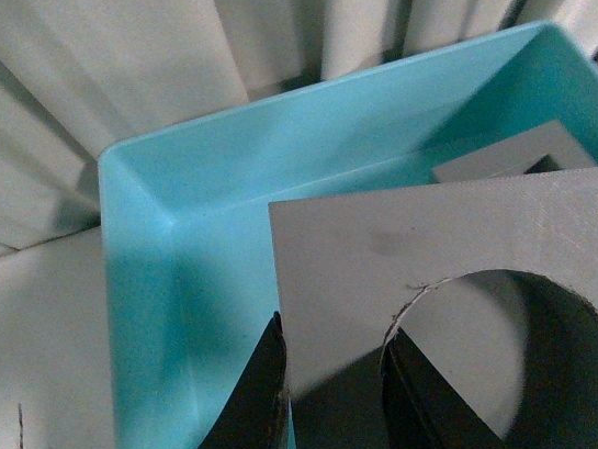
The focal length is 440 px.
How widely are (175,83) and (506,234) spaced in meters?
0.21

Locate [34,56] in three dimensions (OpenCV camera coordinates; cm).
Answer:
(-12.4, -7.9, 20.0)

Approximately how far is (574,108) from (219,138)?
0.24 meters

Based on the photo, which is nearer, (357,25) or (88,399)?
(357,25)

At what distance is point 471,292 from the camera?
0.10 meters

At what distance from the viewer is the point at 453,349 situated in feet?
0.34

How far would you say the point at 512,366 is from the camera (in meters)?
0.10

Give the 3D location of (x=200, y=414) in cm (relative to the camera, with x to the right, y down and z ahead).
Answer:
(-6.8, 13.0, 29.5)

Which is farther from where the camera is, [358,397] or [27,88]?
[27,88]

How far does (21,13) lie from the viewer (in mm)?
180

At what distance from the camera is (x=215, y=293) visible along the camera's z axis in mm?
335

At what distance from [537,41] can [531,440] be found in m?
0.29

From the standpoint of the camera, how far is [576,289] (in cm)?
9.2

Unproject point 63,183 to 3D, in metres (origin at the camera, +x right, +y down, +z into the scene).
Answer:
(-0.168, -0.029, 0.306)

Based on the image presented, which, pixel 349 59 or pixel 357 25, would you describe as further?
pixel 349 59

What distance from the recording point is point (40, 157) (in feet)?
0.91

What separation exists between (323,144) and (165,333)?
0.18m

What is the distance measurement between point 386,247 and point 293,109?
221 mm

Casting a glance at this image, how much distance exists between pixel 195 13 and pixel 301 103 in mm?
95

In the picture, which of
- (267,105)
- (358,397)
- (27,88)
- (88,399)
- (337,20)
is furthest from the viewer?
(88,399)

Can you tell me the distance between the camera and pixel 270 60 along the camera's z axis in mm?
284

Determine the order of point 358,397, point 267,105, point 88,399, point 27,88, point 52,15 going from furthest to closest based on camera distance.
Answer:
point 88,399 > point 267,105 > point 27,88 > point 52,15 > point 358,397

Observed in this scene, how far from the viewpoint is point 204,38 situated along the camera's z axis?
0.23 metres
